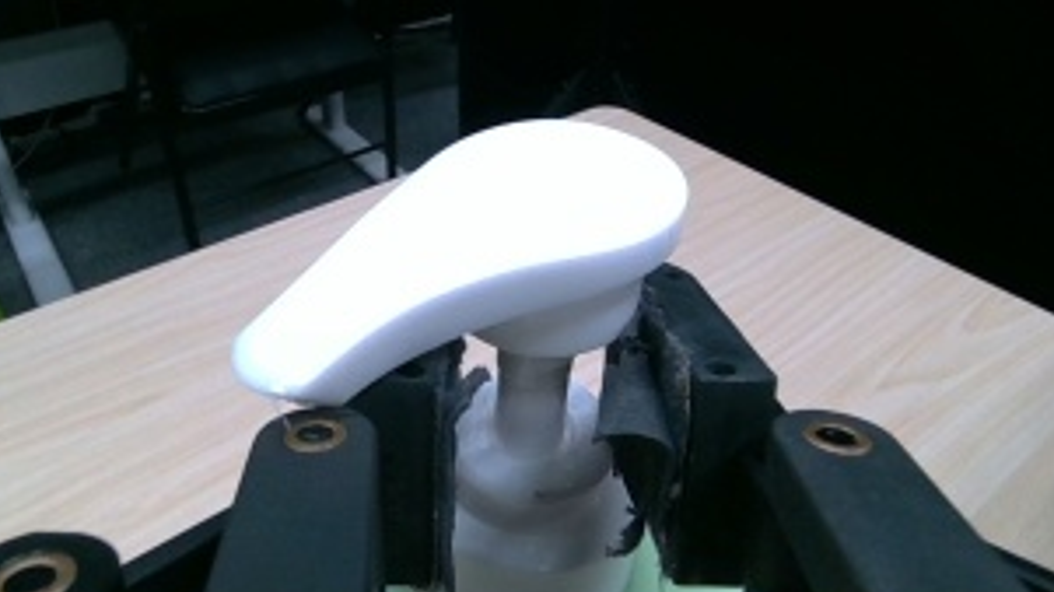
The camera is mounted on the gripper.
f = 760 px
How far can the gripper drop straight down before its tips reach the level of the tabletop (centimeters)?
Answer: Around 22.1 centimetres.
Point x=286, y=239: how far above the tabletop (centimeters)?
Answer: Around 0.0 centimetres.
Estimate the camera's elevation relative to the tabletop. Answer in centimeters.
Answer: Around 29.8 centimetres.
